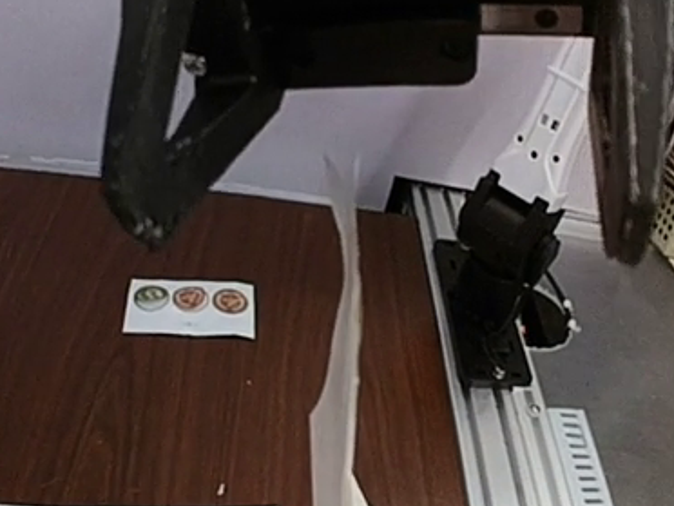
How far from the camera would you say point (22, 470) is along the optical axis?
377 millimetres

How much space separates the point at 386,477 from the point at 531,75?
484 mm

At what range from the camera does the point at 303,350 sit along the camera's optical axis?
20.40 inches

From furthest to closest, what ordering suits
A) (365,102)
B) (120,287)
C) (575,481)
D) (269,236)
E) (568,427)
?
1. (365,102)
2. (269,236)
3. (120,287)
4. (568,427)
5. (575,481)

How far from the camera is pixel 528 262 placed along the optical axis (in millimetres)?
494

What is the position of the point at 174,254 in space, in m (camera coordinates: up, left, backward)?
(-0.001, 0.159, -0.585)

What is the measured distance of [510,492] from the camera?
0.438 m

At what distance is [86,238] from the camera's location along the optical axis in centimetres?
57.9

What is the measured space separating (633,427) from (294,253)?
1.223ft

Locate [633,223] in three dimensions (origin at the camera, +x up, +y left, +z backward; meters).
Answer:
(0.004, -0.037, -0.070)

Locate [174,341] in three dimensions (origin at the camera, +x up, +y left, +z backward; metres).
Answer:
(-0.075, 0.137, -0.499)

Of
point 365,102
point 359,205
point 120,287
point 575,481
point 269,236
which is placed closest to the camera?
point 575,481

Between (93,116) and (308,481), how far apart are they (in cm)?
50.1

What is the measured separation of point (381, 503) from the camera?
417mm

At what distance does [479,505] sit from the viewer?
427 mm

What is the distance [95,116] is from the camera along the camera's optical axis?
2.240ft

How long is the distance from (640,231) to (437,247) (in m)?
0.587

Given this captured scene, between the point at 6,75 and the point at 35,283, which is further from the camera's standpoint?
the point at 6,75

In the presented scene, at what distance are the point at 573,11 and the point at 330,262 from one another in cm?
49.6

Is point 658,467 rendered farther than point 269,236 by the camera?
No

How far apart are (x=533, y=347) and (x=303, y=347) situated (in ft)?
0.742

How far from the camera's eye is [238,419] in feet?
1.481

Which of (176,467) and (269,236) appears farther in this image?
(269,236)
